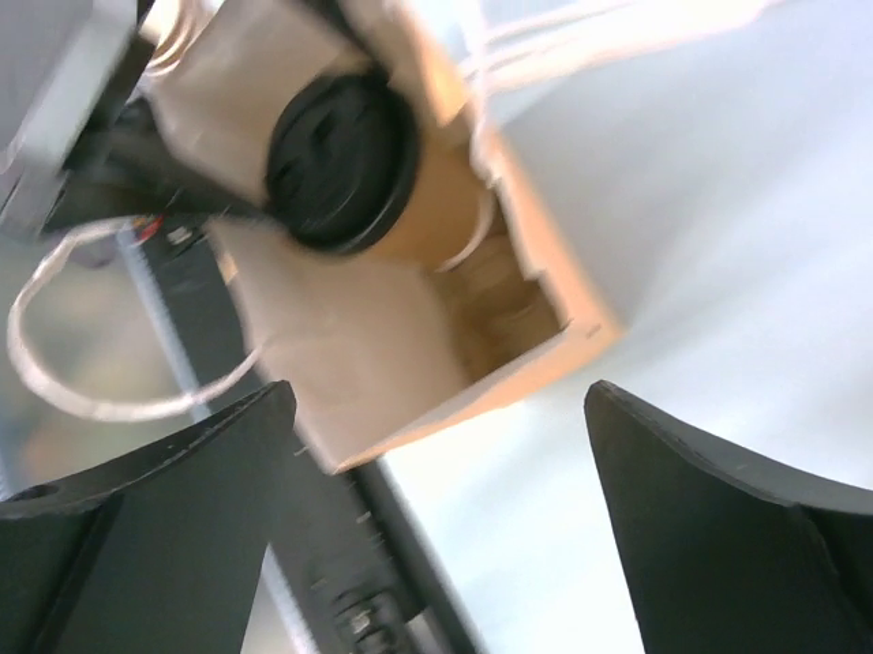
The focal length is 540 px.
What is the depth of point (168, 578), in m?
0.083
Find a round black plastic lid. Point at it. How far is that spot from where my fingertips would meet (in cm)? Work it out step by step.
Where the fingertips would meet: pixel (438, 391), depth ≈ 14.9 cm
Round black plastic lid: pixel (344, 146), depth ≈ 22.7 cm
Ahead = object depth - fingertip depth = 22.7 - 14.9 = 7.8 cm
Right of the fingertips ≈ -4.1 cm
Down from the fingertips ≈ -9.5 cm
Distance = sqrt(ahead^2 + right^2 + down^2) = sqrt(7.8^2 + (-4.1)^2 + (-9.5)^2) = 13.0 cm
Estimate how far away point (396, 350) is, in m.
0.333
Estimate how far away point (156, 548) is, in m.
0.080
